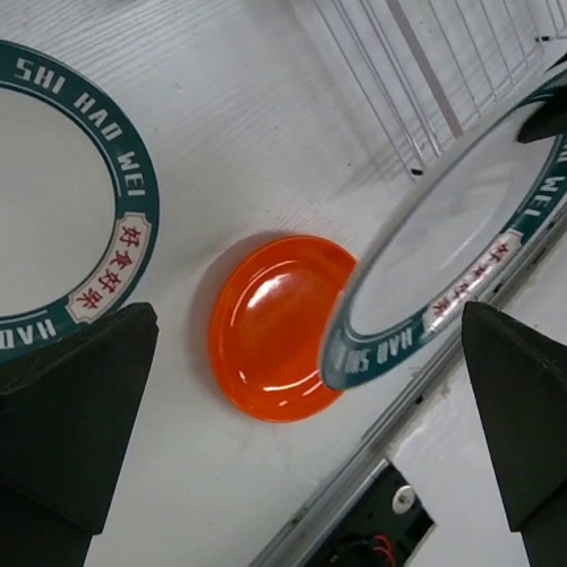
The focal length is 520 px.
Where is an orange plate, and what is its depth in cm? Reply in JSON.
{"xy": [276, 302], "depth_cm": 40.7}
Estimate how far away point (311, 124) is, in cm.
41.5
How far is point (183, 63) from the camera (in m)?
0.35
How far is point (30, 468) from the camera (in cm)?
8.9
